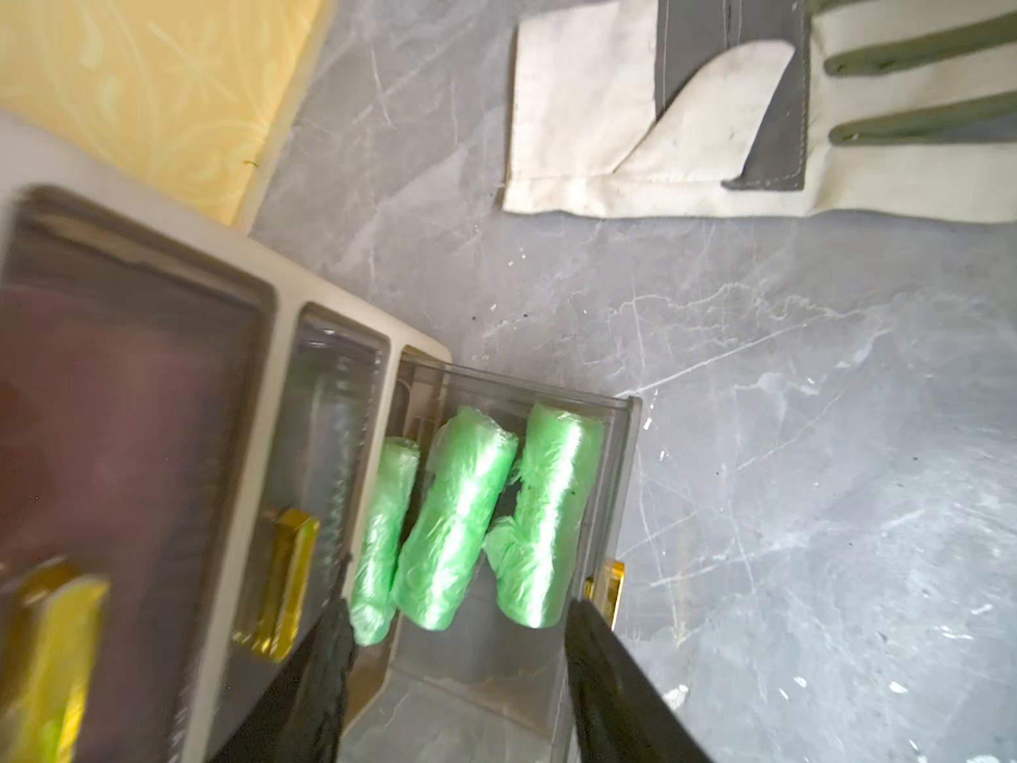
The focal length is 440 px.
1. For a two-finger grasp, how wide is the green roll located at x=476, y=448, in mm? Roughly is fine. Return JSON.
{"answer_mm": 36}
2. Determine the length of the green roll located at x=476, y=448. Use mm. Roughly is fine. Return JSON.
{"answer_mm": 107}
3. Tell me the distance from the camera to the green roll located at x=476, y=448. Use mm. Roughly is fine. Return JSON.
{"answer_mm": 227}
